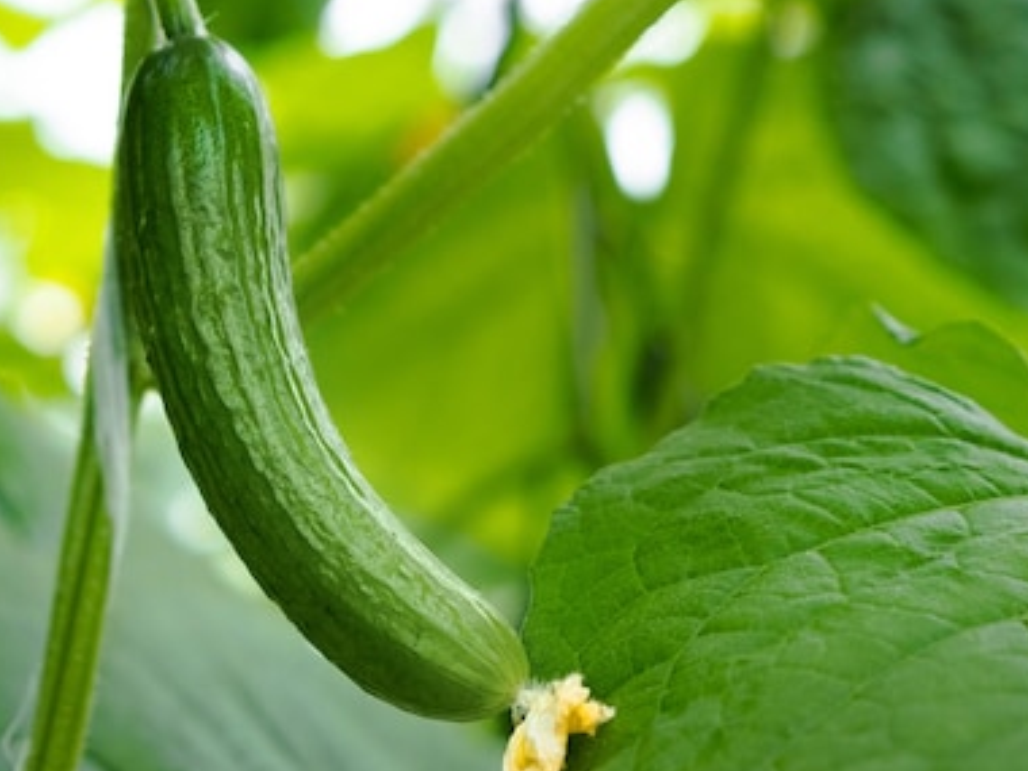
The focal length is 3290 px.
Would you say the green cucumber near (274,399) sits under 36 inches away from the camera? Yes.
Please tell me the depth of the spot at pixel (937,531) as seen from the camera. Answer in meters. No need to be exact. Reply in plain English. Relative to the camera, the spot at pixel (937,531) sits at a depth of 0.63 meters.
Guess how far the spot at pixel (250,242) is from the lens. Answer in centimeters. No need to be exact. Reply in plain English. The distance between the lens and the spot at pixel (250,242) is 63 centimeters.
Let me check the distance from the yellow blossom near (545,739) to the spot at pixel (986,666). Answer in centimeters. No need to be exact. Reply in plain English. distance from the yellow blossom near (545,739) to the spot at pixel (986,666) is roughly 8 centimeters
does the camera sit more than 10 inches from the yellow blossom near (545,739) Yes.
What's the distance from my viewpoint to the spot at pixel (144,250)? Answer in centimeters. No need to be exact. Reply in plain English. From the viewpoint of this photo, the spot at pixel (144,250) is 63 centimeters away.
